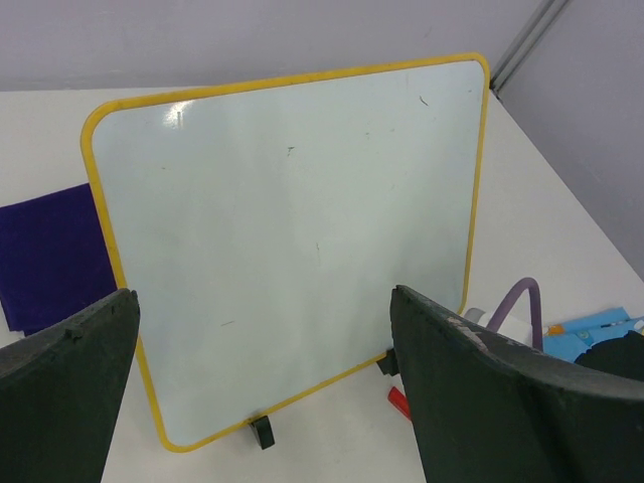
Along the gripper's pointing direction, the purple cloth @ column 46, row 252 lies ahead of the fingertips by 199 mm.
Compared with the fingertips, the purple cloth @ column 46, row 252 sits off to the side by 227 mm left.
